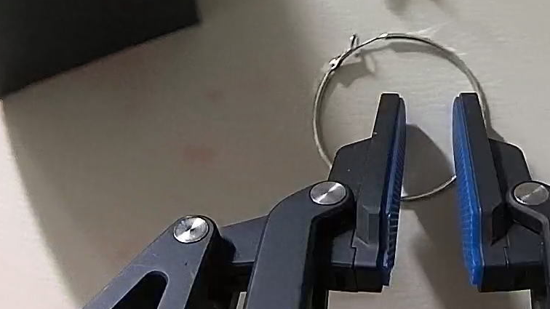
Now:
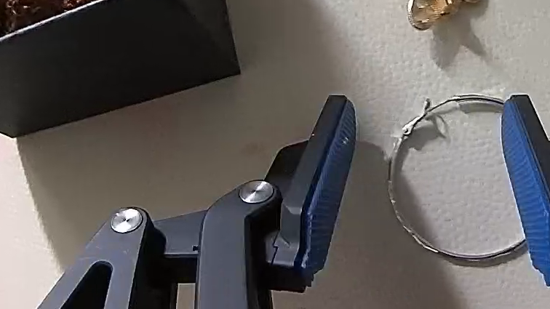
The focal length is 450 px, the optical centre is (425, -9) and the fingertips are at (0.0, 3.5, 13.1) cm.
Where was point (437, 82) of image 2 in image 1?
[388, 24]
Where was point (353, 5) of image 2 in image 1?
out of view
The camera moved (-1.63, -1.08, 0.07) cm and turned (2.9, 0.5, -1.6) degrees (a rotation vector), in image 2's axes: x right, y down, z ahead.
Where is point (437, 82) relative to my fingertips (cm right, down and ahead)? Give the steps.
Match in image 1: (388, 24)
Lens distortion: small
Without the rotation = (388, 24) rotated by (-2.9, -0.5, 1.6) degrees = (383, 46)
Parallax in x = 383 - 437 = -54 px
Pixels from centre = 383 - 425 = -42 px
Depth = (focal length * move right - pixels from centre * move ahead) / parallax = (450 * (-1.63) - (-42) * 0.07) / (-54) = (-733.5 - (-2.94)) / (-54) = -730.56 / (-54) = 13.5 cm
Right of the camera = (x - centre x) * depth / focal length = (437 - 425) * 13.5 / 450 = 0.4 cm
Down from the camera = (y - centre y) * depth / focal length = (82 - (-9)) * 13.5 / 450 = 2.7 cm
From the fingertips = (right, down, depth) - fingertips = (0.4, 2.7, 13.5) - (0.0, 3.5, 13.1) = (0.4, -0.8, 0.4) cm
Would the fingertips close on that exact spot? maybe
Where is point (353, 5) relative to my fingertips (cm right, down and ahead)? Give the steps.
Match in image 1: out of view, so can't triangulate
Depth ~ 14.6 cm
Right of the camera = (x - centre x) * depth / focal length = (353 - 425) * 14.6 / 450 = -2.3 cm
Down from the camera = (y - centre y) * depth / focal length = (5 - (-9)) * 14.6 / 450 = 0.5 cm
From the fingertips = (right, down, depth) - fingertips = (-2.3, 0.5, 14.6) - (0.0, 3.5, 13.1) = (-2.3, -3.0, 1.5) cm
Would the fingertips close on that exact spot? no
